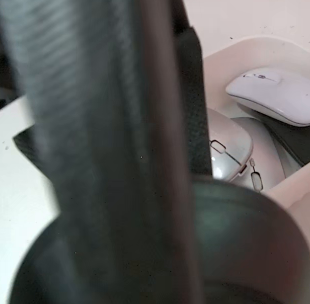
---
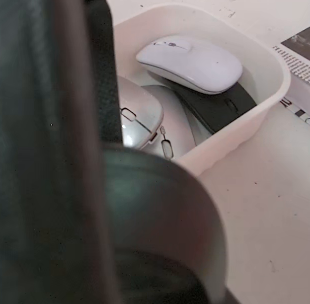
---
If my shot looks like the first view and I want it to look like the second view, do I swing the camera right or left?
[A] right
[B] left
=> [A]
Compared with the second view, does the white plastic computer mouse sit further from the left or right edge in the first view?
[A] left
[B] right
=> [A]
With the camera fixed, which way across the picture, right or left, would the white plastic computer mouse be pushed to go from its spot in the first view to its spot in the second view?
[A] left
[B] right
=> [A]
